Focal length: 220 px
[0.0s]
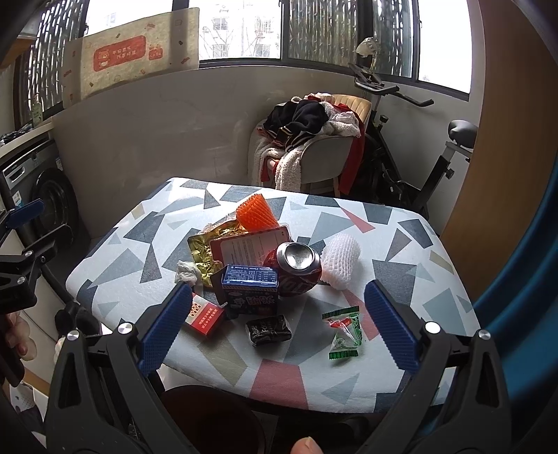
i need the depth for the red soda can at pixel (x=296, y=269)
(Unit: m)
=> around 0.31 m
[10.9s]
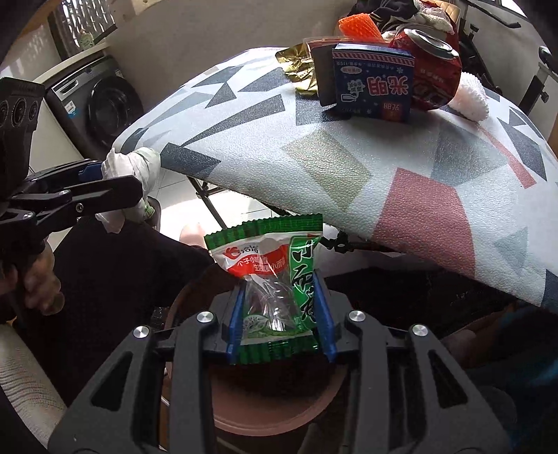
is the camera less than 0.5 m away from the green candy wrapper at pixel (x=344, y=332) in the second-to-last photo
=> yes
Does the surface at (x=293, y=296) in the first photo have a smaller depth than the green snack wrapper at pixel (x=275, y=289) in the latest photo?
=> no
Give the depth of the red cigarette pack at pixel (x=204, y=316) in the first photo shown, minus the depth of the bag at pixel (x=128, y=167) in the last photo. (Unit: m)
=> 0.20 m
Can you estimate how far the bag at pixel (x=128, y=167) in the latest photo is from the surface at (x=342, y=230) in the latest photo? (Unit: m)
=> around 0.15 m
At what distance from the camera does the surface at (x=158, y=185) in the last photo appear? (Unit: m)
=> around 1.04 m
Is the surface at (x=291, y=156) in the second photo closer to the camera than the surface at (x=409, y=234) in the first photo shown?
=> yes
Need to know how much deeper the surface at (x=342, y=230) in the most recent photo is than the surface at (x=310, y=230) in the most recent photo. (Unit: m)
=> around 0.03 m
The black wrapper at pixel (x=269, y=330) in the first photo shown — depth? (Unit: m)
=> around 0.29 m
